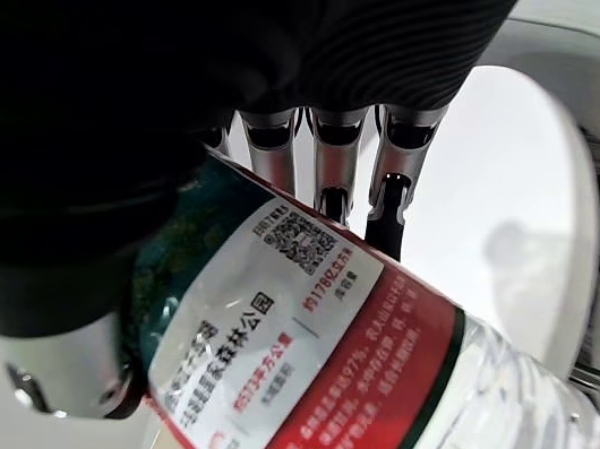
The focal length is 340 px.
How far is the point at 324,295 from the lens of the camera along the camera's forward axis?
68 millimetres

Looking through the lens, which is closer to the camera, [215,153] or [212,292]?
[212,292]

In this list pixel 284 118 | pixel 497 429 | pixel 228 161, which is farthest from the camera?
pixel 284 118

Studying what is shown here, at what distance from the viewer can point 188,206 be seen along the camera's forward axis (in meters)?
0.075

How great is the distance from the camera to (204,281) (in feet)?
0.226

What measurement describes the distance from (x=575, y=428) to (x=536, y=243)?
185mm

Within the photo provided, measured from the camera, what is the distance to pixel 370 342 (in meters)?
0.065

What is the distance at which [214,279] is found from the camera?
6.9cm

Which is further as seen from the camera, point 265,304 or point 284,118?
point 284,118

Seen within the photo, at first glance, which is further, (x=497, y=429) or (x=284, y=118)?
(x=284, y=118)

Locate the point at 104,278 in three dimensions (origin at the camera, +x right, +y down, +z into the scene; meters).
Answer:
(-0.032, 0.009, 0.057)

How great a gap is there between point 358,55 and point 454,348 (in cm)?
5.8

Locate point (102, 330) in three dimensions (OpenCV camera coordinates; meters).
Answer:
(-0.035, 0.019, 0.063)

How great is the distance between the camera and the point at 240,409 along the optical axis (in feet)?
0.205

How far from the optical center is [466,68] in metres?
0.072

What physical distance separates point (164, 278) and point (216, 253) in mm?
11

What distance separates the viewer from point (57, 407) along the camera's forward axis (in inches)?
2.69

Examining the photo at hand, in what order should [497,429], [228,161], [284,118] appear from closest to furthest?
1. [497,429]
2. [228,161]
3. [284,118]

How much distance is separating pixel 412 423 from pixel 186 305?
0.047 meters

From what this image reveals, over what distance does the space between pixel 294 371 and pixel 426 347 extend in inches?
1.01

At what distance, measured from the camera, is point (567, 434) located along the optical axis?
6.2 centimetres

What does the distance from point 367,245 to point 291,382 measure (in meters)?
0.035

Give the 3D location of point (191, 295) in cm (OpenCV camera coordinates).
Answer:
(-2.1, 1.4, 6.8)
